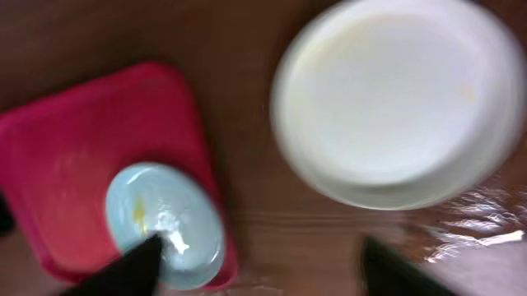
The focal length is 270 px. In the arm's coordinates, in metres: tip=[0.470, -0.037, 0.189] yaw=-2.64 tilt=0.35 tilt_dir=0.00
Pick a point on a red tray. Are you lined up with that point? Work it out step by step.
Red tray: at (119, 122)
Going straight down, the gripper lands at: (319, 135)
Offset right in the image ~ -0.266 m
Offset up in the image ~ -0.004 m
Image right, in the arm's axes = (cos(yaw), sin(yaw)) = (cos(-2.64), sin(-2.64)) = (-0.877, -0.481)
Image up, in the arm's axes = (-sin(yaw), cos(yaw)) = (0.481, -0.877)
Move = offset right * image right + offset up * image up = -0.266 * (-0.877, -0.481) + (-0.004) * (0.481, -0.877) = (0.231, 0.131) m
New position = tip + move = (0.470, -0.037) + (0.231, 0.131) = (0.701, 0.094) m
Length of the move = sqrt(0.231**2 + 0.131**2) = 0.266 m
Lined up (within 0.02 m)? 0.266 >= 0.02, so no
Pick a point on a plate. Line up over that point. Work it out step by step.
Plate: at (398, 108)
Going straight down, the gripper lands at: (319, 135)
Offset right in the image ~ 0.069 m
Offset up in the image ~ 0.030 m
Image right, in the arm's axes = (cos(yaw), sin(yaw)) = (cos(-2.64), sin(-2.64)) = (-0.877, -0.481)
Image up, in the arm's axes = (-sin(yaw), cos(yaw)) = (0.481, -0.877)
Move = offset right * image right + offset up * image up = 0.069 * (-0.877, -0.481) + 0.030 * (0.481, -0.877) = (-0.046, -0.059) m
New position = tip + move = (0.470, -0.037) + (-0.046, -0.059) = (0.424, -0.096) m
Length of the move = sqrt((-0.046)**2 + (-0.059)**2) = 0.075 m
Lined up before the move (within 0.02 m)? 0.075 >= 0.02, so no
